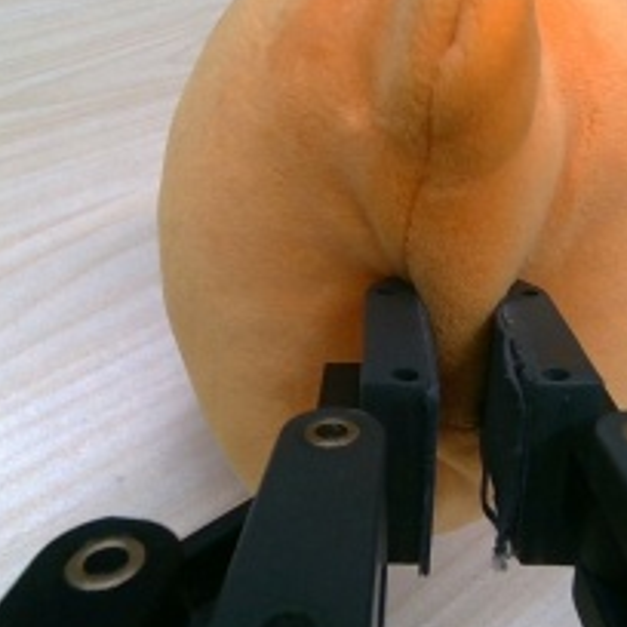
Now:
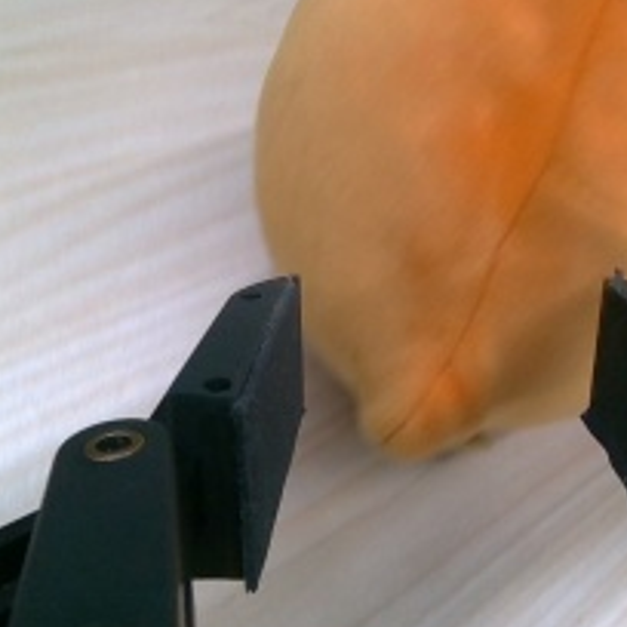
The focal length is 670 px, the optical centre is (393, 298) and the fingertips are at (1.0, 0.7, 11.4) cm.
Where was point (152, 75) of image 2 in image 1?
[111, 123]
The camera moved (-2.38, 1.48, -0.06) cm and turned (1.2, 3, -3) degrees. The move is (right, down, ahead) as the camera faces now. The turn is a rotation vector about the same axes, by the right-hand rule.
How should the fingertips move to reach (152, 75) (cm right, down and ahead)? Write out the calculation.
In image 1: (111, 123)
Lens distortion: small
Corrected for the turn = (111, 123) rotated by (-1.2, -3, 3) degrees = (80, 118)
Disparity in x = 80 - 152 = -72 px
Pixels from centre = 80 - 393 = -313 px
Depth = (focal length * move right - pixels from centre * move ahead) / disparity = (670 * (-2.38) - (-313) * (-0.06)) / (-72) = (-1594.6 - 18.78) / (-72) = -1613.38 / (-72) = 22.4 cm
Right of the camera = (x - centre x) * depth / focal length = (152 - 393) * 22.4 / 670 = -8.1 cm
Down from the camera = (y - centre y) * depth / focal length = (75 - 298) * 22.4 / 670 = -7.5 cm
From the fingertips = (right, down, depth) - fingertips = (-8.1, -7.5, 22.4) - (1.0, 0.7, 11.4) = (-9.1, -8.2, 11.0) cm
Is that point where the fingertips would close? no
